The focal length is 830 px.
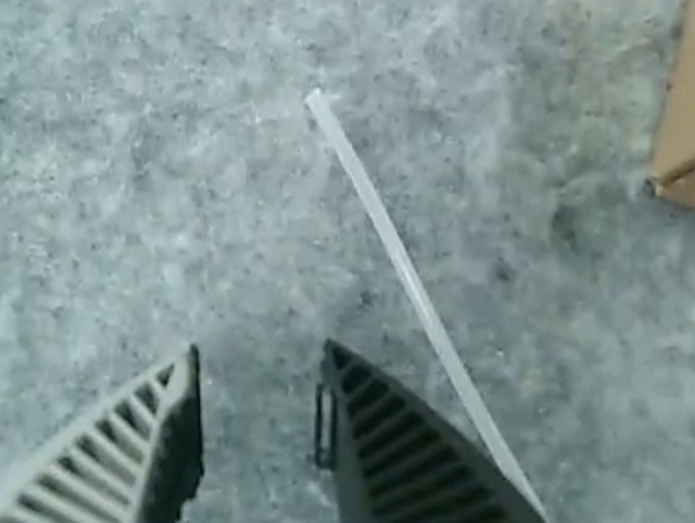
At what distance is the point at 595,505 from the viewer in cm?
15.8

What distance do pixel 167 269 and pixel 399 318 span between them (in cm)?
4.6

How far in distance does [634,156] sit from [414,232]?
1.93 inches

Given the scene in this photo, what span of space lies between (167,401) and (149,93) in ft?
0.236

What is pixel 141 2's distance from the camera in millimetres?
170

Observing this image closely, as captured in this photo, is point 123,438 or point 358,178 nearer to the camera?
point 123,438

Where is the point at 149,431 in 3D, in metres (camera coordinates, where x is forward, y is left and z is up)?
(0.115, 0.028, -0.024)

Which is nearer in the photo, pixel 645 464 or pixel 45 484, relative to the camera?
pixel 45 484

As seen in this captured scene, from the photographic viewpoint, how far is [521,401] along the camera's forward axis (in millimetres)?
161

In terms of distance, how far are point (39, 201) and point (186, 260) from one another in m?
0.031

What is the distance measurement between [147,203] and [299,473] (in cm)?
5.9

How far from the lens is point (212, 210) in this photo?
0.162 m

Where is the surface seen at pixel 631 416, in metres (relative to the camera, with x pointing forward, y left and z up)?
(0.163, -0.054, -0.030)

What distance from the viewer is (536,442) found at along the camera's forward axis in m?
0.160

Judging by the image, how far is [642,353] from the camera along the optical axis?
6.55 inches

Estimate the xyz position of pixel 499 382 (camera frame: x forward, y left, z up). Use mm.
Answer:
(161, -29, -23)

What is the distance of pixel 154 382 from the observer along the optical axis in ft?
0.405

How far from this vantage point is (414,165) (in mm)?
169

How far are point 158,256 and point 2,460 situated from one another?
0.152 ft

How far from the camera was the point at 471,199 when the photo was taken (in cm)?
16.9

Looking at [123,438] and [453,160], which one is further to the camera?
[453,160]
